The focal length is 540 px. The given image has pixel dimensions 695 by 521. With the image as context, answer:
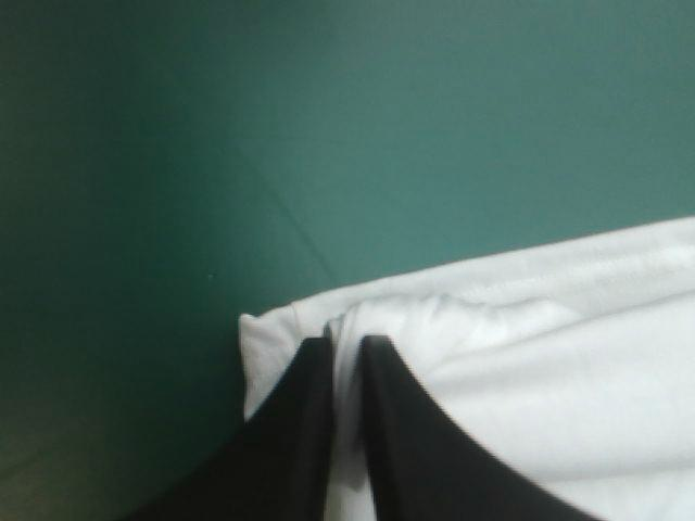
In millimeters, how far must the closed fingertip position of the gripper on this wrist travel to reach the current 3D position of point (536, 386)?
84

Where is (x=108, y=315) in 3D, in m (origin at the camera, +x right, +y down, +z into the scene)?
(-0.081, 0.028, 0.186)

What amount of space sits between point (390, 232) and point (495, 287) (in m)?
0.043

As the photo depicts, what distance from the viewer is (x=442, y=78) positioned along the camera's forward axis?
0.724ft

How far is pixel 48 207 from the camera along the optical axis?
7.52 inches

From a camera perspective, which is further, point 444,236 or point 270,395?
point 444,236

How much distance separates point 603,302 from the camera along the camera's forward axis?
190 millimetres

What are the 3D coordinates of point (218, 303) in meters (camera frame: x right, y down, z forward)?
(-0.044, 0.025, 0.191)

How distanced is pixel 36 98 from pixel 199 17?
0.222ft

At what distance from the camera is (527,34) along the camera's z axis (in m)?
0.230

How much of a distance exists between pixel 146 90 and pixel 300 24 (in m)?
0.066

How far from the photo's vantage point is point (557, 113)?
0.223 meters

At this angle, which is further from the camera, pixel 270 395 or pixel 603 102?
pixel 603 102

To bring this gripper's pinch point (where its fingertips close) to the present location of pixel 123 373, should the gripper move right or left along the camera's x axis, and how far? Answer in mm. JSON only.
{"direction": "left", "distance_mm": 76}

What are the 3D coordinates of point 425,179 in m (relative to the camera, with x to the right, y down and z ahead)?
(0.032, -0.021, 0.210)

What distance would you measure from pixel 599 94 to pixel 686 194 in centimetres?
5.4

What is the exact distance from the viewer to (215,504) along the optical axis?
0.061 meters

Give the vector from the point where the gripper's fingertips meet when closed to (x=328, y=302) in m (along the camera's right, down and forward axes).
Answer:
(-0.007, -0.008, 0.066)

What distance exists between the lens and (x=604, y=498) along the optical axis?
175mm

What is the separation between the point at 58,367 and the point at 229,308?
0.191 feet

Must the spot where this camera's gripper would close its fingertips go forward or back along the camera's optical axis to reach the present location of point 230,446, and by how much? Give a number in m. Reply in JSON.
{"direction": "back", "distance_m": 0.044}

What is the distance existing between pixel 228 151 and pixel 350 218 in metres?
0.053

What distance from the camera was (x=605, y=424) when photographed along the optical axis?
0.572ft

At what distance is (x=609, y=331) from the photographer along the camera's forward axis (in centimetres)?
18.3
